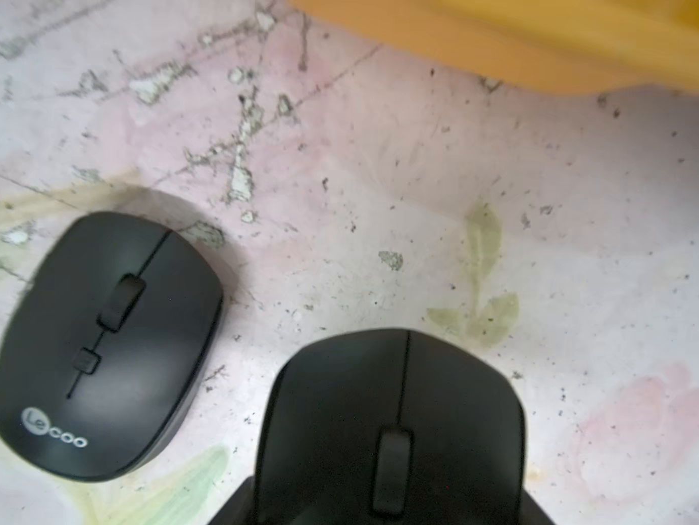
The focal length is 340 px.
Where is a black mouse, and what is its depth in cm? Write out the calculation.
Position in the image: (100, 361)
Edges: (55, 474), (155, 223)
Apparent span = √((155 - 55)² + (474 - 223)²) = 270 px
True span ≈ 8.6 cm
Depth = focal length · true span / apparent span = 340 · 8.6 / 270 = 10.8 cm
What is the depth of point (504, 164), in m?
0.117
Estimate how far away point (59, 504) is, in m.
0.157
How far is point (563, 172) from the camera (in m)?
0.118
